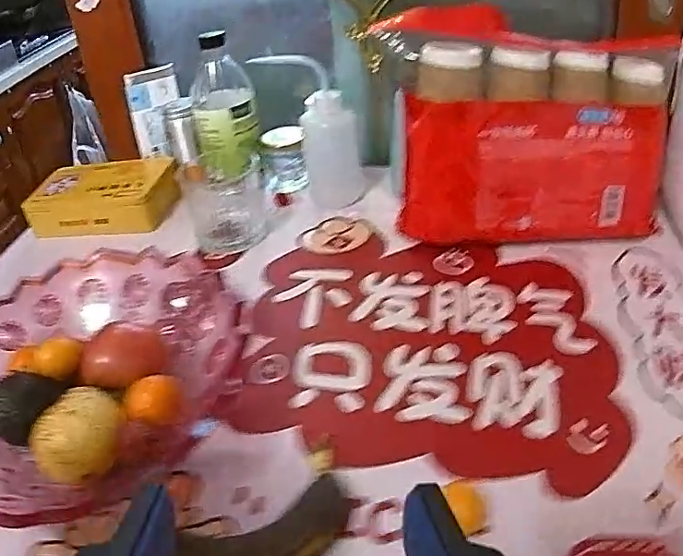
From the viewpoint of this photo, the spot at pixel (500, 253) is 21.9 in away.
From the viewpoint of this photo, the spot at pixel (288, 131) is 26.3 in away.
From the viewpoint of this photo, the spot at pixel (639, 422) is 15.0 in away.
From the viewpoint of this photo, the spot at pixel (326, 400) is 16.5 in away.
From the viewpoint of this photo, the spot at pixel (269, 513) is 13.5 in away.
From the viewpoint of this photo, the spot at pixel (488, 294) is 19.9 in away.
